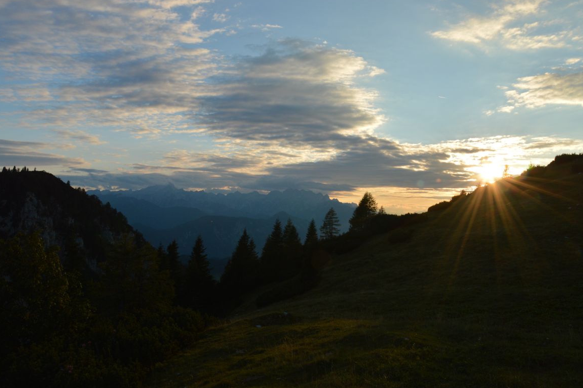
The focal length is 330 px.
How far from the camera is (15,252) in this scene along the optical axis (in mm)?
16848

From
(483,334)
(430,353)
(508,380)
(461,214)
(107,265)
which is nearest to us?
(508,380)

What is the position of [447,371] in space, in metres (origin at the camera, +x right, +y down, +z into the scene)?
(5.25, 5.96, 11.00)

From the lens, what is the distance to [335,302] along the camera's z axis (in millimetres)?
27975

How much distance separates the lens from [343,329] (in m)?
17.4

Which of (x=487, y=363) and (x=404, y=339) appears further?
(x=404, y=339)

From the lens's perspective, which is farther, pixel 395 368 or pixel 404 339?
pixel 404 339

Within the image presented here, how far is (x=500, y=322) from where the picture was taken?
16845 millimetres

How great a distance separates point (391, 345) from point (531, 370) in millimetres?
4741

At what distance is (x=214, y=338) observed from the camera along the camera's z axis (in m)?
21.8

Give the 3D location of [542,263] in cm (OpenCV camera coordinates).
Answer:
(1968, 547, 2566)

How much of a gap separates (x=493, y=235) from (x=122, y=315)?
118 ft

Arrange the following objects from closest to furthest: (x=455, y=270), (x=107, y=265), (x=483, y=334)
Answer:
(x=483, y=334) < (x=455, y=270) < (x=107, y=265)

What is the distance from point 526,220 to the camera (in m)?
37.2

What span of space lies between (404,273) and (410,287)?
5.22 meters

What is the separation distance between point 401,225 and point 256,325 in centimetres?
3774

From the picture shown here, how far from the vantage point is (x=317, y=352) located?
46.2ft

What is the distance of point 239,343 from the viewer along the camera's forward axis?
61.4 feet

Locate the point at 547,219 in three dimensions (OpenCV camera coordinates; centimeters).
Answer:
(2748, 272, 3508)

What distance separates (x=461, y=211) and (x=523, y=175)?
19.0 m

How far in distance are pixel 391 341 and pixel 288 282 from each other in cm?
3374

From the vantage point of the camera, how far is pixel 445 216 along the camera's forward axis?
5236cm

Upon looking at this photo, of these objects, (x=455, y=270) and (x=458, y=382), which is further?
(x=455, y=270)
